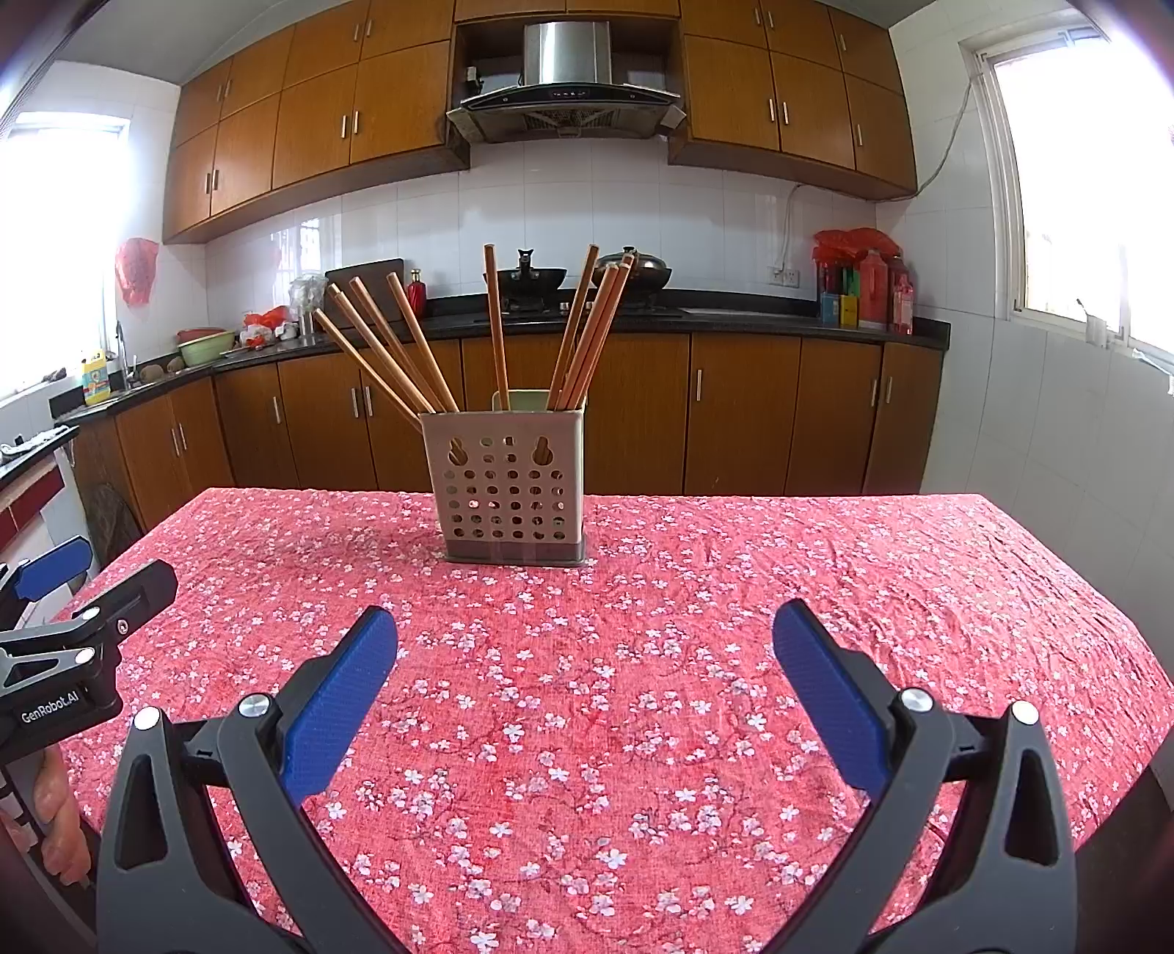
(1) 300 mm wide hole, the perforated holder pass or not
Answer yes or no.
Solution: Yes
(2) distance from the perforated holder at (507, 472) to the red floral cloth at (585, 759) in millimetres? Number only.
Solution: 225
(3) the perforated holder vs the red floral cloth, which is further away
Solution: perforated holder
